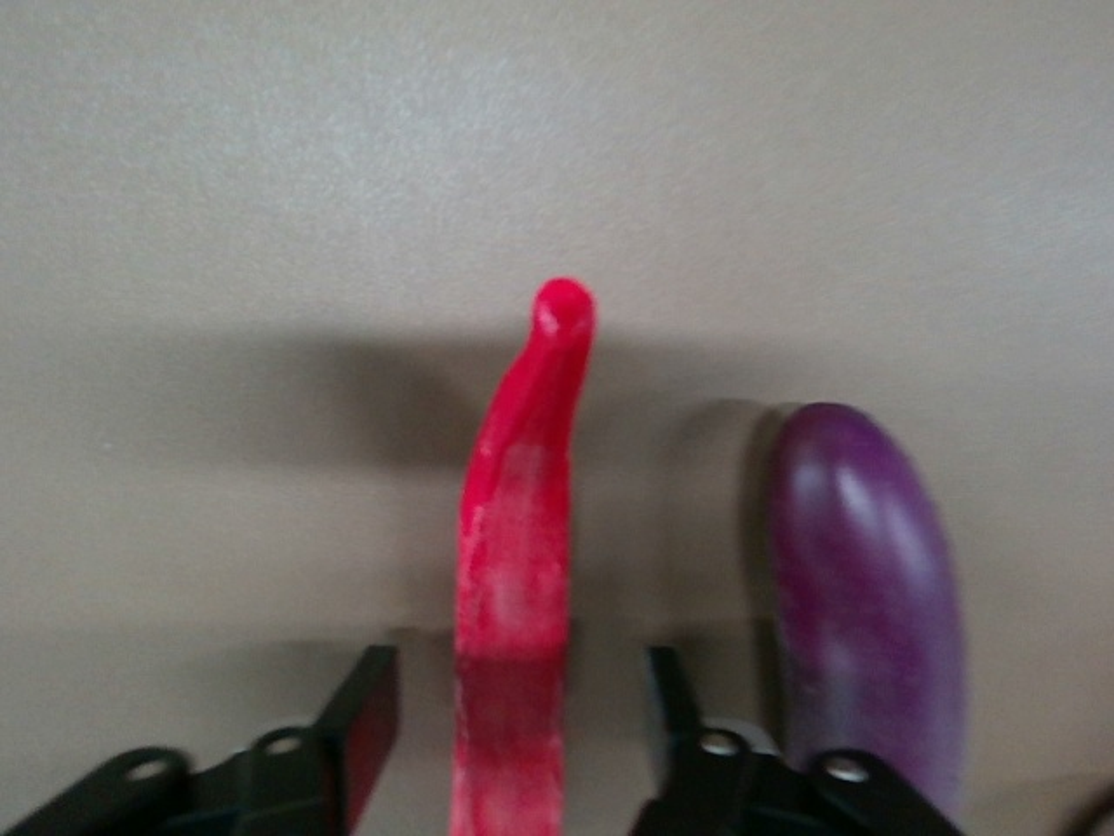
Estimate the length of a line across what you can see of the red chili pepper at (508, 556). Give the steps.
Real span: about 2.3 cm
Opposite edges: (457, 553), (570, 561)
Span in pixels = sqrt((570 - 457)^2 + (561 - 553)^2) = 113 px
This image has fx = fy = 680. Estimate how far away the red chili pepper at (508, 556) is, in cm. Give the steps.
Distance = focal length * real span / span in pixels = 680 * 2.3 / 113 = 13.8 cm
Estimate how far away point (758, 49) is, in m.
0.141
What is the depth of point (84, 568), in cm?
14.5
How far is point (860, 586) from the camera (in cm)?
13.9
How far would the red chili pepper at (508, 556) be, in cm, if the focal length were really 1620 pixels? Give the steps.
Distance = focal length * real span / span in pixels = 1620 * 2.3 / 113 = 33.0 cm
